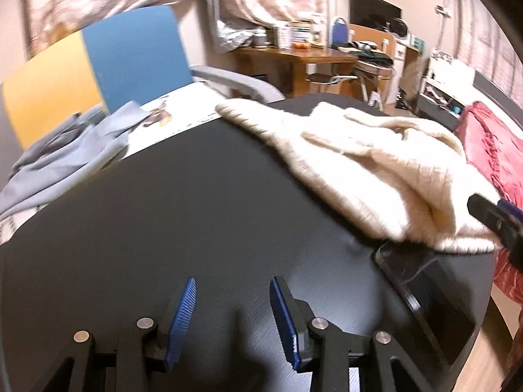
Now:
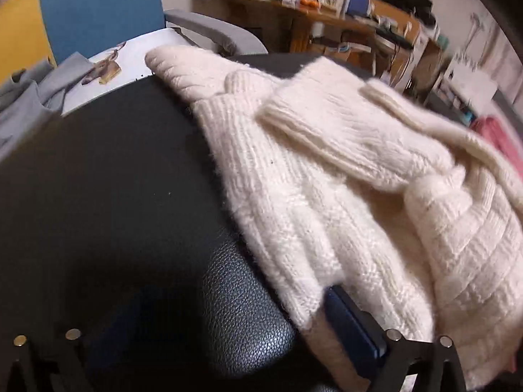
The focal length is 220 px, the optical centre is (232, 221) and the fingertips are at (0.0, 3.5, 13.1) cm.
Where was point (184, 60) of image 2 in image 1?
[247, 109]
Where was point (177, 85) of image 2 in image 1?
[248, 124]
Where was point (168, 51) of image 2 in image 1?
[234, 104]
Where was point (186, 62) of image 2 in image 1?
[249, 110]
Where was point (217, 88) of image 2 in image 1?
[276, 125]
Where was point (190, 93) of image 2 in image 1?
[262, 130]
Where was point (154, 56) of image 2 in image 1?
[223, 107]
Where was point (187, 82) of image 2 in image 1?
[257, 124]
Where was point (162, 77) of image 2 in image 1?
[232, 120]
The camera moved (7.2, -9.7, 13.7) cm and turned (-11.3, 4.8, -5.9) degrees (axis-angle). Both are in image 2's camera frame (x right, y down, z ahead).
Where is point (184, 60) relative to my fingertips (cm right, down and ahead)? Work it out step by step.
Same point in image 1: (247, 109)
Lens distortion: too large to triangulate
Estimated depth ≈ 16.8 cm
Right of the camera ≈ -4.6 cm
Down from the camera ≈ -15.6 cm
From the fingertips = (right, down, depth) - fingertips = (-4.6, -15.6, 16.8) - (0.0, 3.5, 13.1) = (-4.6, -19.1, 3.7) cm
Between the fingers? no
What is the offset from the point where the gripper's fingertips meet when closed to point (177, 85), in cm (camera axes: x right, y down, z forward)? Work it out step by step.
Same point in image 1: (248, 124)
Lens distortion: too large to triangulate
Estimated depth ≈ 15.9 cm
Right of the camera ≈ -4.7 cm
Down from the camera ≈ -11.7 cm
From the fingertips = (right, down, depth) - fingertips = (-4.7, -11.7, 15.9) - (0.0, 3.5, 13.1) = (-4.7, -15.2, 2.8) cm
Between the fingers? no
